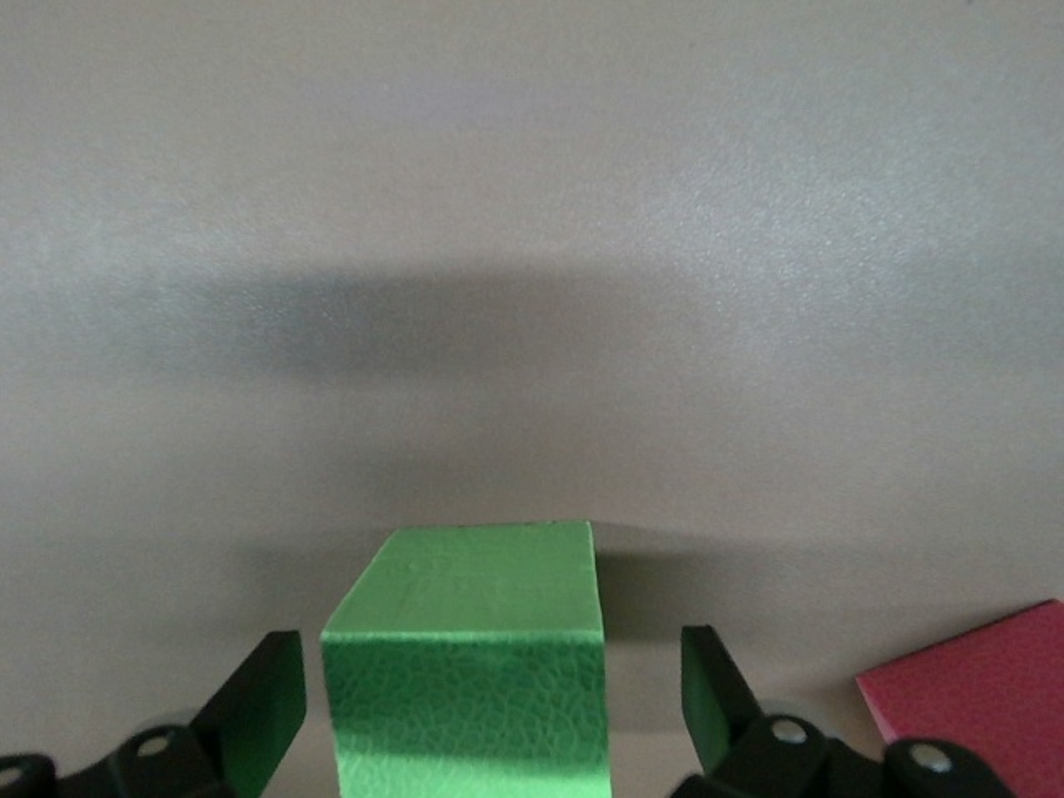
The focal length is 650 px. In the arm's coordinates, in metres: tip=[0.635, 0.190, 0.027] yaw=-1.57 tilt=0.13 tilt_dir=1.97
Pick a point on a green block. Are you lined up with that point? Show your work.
Green block: pixel (463, 649)
Going straight down, the gripper lands at: (493, 635)
Offset right in the image ≈ -0.001 m
Offset up in the image ≈ 0.013 m (measured parallel to the ground, though from here the point appears below the landing spot)
Image right, in the arm's axes = (cos(yaw), sin(yaw)) = (cos(-1.57), sin(-1.57)) = (0.001, -1.000)
Image up, in the arm's axes = (-sin(yaw), cos(yaw)) = (1.000, 0.001)
Move = offset right * image right + offset up * image up = -0.001 * (0.001, -1.000) + 0.013 * (1.000, 0.001) = (0.013, 0.001) m
Goal = tip + move = (0.635, 0.190) + (0.013, 0.001) = (0.648, 0.191) m
Length of the move = sqrt(0.013^2 + 0.001^2) = 0.013 m
Lined up (within 0.02 m)? 0.013 < 0.02, so yes
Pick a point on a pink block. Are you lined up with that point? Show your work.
Pink block: pixel (985, 690)
Going straight down, the gripper lands at: (493, 635)
Offset right in the image ≈ 0.125 m
Offset up in the image ≈ -0.016 m
Image right, in the arm's axes = (cos(yaw), sin(yaw)) = (cos(-1.57), sin(-1.57)) = (0.001, -1.000)
Image up, in the arm's axes = (-sin(yaw), cos(yaw)) = (1.000, 0.001)
Move = offset right * image right + offset up * image up = 0.125 * (0.001, -1.000) + (-0.016) * (1.000, 0.001) = (-0.016, -0.125) m
Goal = tip + move = (0.635, 0.190) + (-0.016, -0.125) = (0.619, 0.065) m
Length of the move = sqrt((-0.016)^2 + (-0.125)^2) = 0.126 m
Lined up (within 0.02 m)? 0.126 >= 0.02, so no
